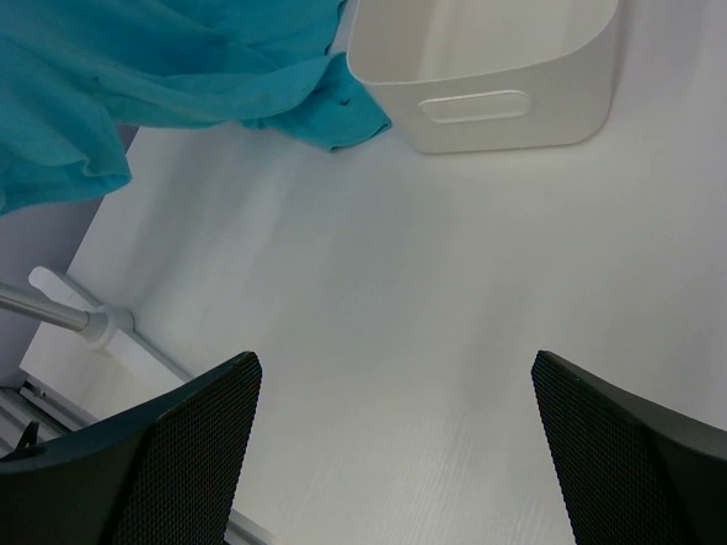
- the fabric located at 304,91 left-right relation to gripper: left
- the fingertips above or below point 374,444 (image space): above
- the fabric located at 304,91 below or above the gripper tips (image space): above
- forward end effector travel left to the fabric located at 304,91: 415 millimeters
